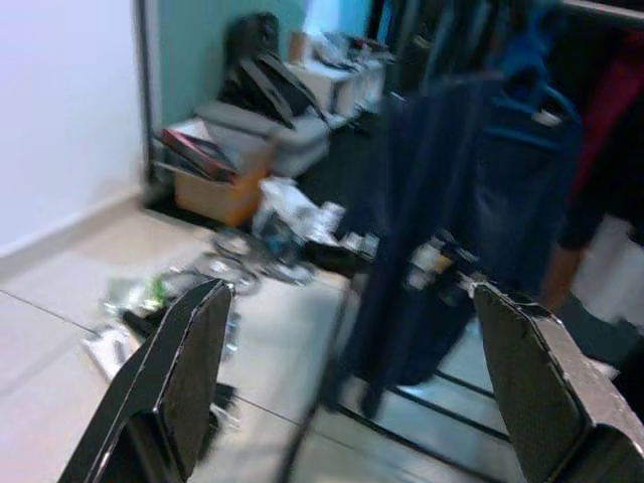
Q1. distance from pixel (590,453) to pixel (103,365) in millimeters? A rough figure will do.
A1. 1137mm

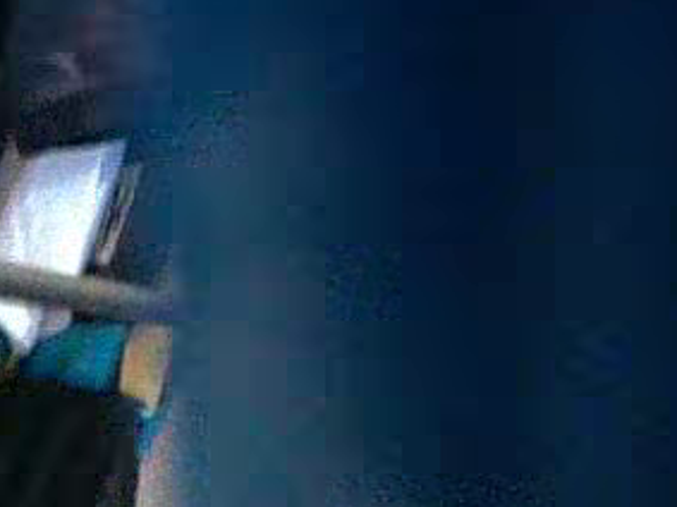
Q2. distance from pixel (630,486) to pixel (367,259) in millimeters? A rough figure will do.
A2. 41mm

